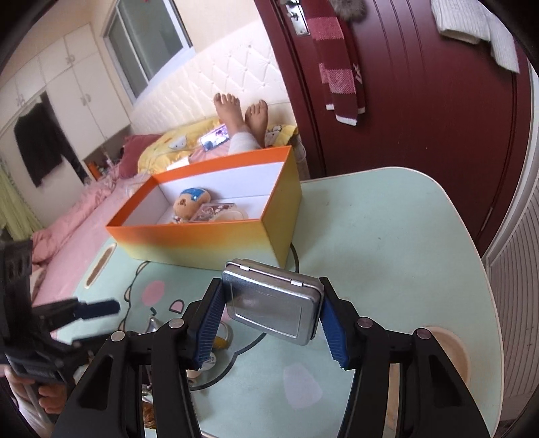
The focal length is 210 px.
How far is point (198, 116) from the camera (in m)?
0.96
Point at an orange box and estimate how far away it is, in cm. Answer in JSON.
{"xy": [209, 243], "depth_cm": 16.7}
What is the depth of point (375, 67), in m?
0.37
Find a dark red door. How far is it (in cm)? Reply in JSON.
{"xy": [421, 101], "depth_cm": 36.2}
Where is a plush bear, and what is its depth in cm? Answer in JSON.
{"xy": [189, 206], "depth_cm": 26.5}
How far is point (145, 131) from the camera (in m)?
1.48
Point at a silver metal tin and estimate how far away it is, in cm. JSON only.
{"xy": [273, 307], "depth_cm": 10.3}
